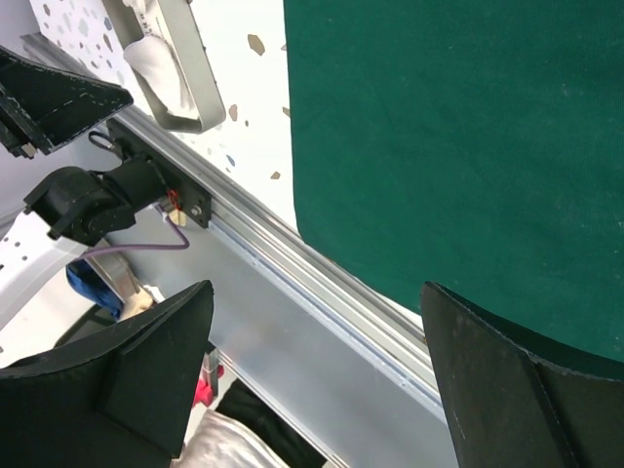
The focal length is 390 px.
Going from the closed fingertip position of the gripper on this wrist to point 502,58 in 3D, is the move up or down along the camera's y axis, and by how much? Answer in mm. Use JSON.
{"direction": "up", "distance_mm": 115}

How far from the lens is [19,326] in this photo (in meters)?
2.20

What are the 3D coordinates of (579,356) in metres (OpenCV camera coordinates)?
(0.052, 0.023, 0.075)

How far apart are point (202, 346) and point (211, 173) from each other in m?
0.36

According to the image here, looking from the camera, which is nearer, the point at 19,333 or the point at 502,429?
the point at 502,429

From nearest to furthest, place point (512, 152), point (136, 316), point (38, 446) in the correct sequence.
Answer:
1. point (38, 446)
2. point (136, 316)
3. point (512, 152)

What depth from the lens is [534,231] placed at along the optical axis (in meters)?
0.25

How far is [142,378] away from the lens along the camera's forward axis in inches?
3.50

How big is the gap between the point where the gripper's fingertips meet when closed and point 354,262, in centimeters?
23.7

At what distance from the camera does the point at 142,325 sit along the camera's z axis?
0.10m

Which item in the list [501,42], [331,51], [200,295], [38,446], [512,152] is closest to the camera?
[38,446]

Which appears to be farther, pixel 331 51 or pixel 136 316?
pixel 331 51

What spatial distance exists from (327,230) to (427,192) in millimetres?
125

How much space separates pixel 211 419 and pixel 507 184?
113.0 centimetres

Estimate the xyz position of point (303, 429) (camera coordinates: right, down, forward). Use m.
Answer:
(-0.036, 0.419, 0.844)

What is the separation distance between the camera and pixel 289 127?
33.4cm

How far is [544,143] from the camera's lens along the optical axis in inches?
8.41

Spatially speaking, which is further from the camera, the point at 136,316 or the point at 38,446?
the point at 136,316

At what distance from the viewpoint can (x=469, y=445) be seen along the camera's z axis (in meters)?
0.10

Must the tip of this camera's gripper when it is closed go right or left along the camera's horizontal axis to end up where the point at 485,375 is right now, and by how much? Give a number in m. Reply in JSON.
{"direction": "right", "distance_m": 0.040}

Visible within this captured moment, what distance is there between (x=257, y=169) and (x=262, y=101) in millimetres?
79

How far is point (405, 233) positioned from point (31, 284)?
0.41 m

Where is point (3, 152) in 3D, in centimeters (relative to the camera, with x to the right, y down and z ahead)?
(-53.2, -14.7, 63.7)

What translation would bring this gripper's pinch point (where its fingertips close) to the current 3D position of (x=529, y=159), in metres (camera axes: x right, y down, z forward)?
(0.125, -0.065, 0.074)

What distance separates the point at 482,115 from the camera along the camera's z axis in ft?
0.74

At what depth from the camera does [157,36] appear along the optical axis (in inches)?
13.80

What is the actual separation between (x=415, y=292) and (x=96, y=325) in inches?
92.82
